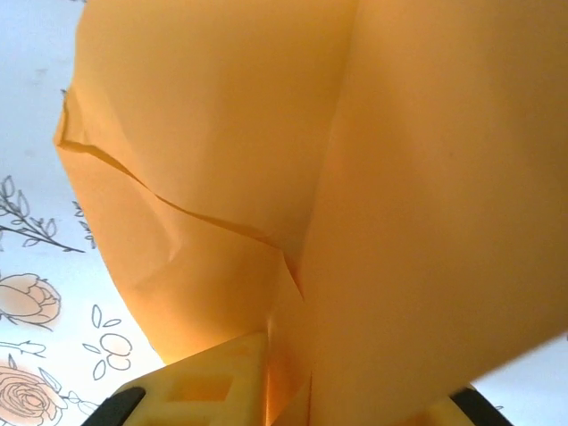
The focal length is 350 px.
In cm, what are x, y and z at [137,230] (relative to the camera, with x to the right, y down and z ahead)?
(-3.5, 0.4, 8.3)

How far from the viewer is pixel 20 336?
0.098m

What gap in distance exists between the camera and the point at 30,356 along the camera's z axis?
10.1cm

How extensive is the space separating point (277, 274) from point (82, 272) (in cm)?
5.0

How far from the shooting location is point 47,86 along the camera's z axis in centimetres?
7.1

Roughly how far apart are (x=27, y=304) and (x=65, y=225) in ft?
0.096

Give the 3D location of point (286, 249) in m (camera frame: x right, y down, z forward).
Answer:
(0.001, 0.009, 0.083)

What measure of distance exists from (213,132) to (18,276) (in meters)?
0.066

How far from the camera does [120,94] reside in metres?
0.072

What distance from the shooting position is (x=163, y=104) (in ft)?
0.236

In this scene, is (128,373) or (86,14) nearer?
(86,14)

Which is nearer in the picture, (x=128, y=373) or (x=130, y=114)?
(x=130, y=114)

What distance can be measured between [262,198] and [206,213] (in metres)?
0.013

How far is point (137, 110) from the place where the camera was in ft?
0.239

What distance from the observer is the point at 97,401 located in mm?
106

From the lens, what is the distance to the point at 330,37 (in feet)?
0.217

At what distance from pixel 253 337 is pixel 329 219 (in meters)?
0.034

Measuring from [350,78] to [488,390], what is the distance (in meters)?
0.092

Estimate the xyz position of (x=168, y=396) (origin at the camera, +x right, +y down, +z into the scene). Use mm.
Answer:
(-20, 32, 60)

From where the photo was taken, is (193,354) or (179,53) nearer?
(179,53)

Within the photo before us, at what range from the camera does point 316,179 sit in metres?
0.077
